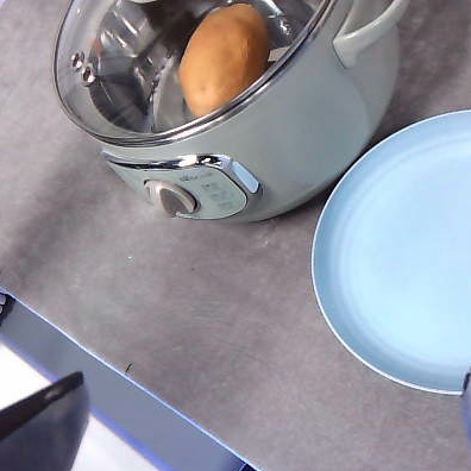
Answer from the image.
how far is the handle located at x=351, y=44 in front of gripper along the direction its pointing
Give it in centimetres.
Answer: 24.1 centimetres
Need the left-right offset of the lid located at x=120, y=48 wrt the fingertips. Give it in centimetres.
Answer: 13.0 centimetres to the left
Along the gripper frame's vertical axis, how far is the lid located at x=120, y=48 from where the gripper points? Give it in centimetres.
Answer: 9.3 centimetres up
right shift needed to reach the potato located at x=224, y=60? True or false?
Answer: False
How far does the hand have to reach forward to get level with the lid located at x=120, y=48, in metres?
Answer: 0.376 metres
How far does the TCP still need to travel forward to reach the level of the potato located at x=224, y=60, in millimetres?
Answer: 313 millimetres
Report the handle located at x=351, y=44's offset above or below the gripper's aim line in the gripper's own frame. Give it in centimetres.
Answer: 9.0 centimetres up
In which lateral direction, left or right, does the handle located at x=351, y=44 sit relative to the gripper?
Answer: Right
